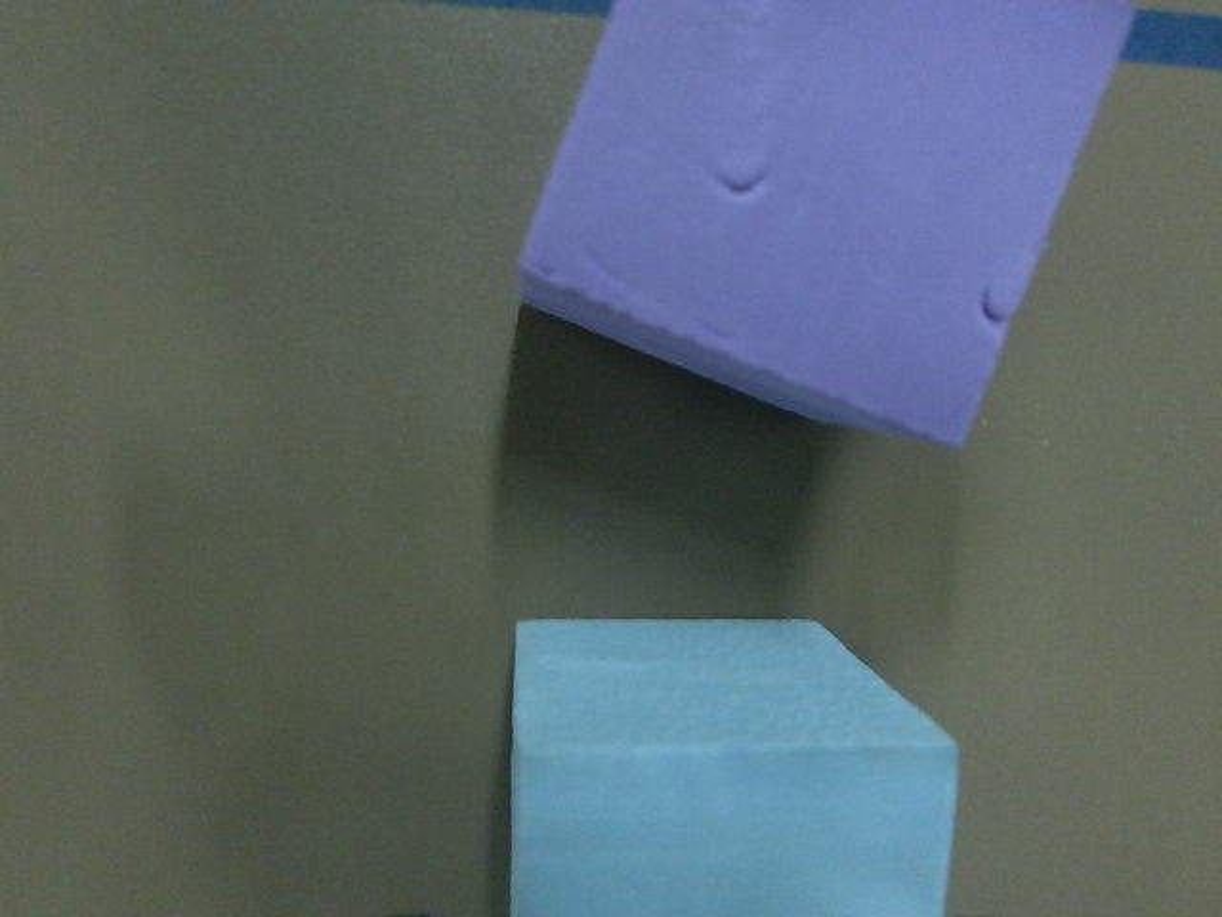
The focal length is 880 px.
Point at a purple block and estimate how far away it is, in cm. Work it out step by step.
Position in the image: (804, 191)
Edge pixels: (593, 67), (1045, 239)
Size in the image = √((1045 − 593)² + (239 − 67)²) = 484 px
Physical size ≈ 6.1 cm
Distance = focal length × physical size / size in the image = 880 × 6.1 / 484 = 11.1 cm
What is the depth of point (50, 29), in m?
0.15
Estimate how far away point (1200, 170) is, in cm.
17.6
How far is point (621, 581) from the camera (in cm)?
17.2
